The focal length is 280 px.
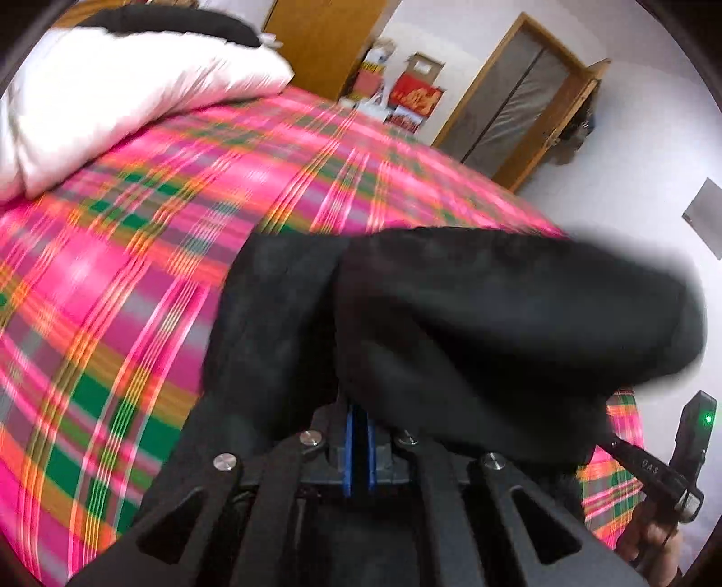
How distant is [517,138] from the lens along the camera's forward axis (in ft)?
7.257

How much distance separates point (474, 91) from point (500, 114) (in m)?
0.492

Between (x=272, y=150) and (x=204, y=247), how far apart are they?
299 mm

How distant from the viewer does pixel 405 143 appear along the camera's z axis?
0.832m

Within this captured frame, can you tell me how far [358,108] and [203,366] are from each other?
2.294m

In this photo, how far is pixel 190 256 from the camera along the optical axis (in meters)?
0.252

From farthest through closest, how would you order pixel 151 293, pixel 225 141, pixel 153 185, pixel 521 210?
pixel 521 210, pixel 225 141, pixel 153 185, pixel 151 293

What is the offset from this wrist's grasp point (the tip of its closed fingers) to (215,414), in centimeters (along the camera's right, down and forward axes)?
(-8.9, 3.2, 2.0)

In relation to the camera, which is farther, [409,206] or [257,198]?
[409,206]

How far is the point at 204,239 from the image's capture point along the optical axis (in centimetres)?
27.1

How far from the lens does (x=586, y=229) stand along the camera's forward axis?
1.364 metres

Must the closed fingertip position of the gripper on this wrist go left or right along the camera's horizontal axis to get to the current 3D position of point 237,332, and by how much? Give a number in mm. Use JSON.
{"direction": "left", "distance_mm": 82}

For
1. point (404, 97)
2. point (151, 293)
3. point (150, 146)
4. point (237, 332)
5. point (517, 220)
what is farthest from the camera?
point (404, 97)

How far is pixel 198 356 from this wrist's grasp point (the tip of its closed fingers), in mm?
152

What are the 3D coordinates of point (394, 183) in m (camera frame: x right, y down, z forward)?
(0.082, -0.277, 0.562)

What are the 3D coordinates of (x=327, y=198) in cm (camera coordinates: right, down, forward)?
(-4.6, -17.5, 41.1)

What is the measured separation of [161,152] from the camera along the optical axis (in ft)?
1.069

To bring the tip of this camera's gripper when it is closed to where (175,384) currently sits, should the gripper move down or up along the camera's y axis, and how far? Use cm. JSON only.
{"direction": "down", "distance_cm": 2.5}

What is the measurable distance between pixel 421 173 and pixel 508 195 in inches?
22.30

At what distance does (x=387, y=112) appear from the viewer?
1.902 m

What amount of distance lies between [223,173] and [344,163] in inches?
10.56

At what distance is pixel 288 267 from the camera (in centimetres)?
19.8

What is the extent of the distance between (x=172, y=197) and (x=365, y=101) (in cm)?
214.0

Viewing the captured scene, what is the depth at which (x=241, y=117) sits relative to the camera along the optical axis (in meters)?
0.512

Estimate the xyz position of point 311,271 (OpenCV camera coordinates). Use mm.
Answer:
(-33, -28, 199)

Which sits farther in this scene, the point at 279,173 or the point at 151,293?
the point at 279,173
